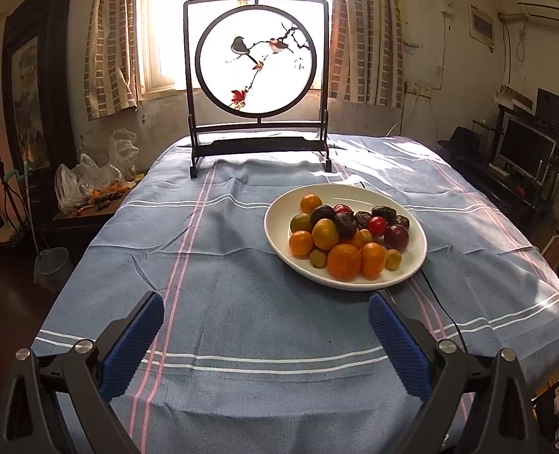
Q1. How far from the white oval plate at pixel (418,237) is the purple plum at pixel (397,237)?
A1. around 50mm

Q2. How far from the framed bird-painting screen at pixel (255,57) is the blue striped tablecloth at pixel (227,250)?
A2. around 464mm

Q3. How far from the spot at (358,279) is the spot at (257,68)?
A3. around 522mm

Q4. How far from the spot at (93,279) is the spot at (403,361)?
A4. around 386mm

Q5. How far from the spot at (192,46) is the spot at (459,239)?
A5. around 716mm

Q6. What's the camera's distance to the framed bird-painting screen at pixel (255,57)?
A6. around 506mm

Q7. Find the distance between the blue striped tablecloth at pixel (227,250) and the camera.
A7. around 369mm

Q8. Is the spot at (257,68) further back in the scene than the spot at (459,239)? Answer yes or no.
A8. yes

